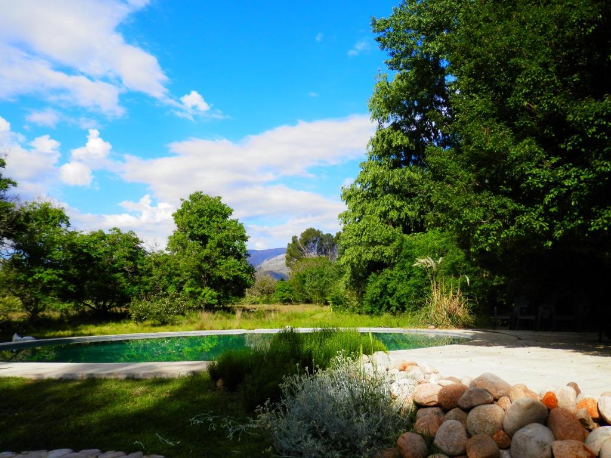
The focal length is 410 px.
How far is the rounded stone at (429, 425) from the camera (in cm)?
294.9
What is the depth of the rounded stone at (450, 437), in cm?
268.2
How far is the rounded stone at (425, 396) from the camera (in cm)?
327.5
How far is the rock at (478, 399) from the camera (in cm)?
293.9
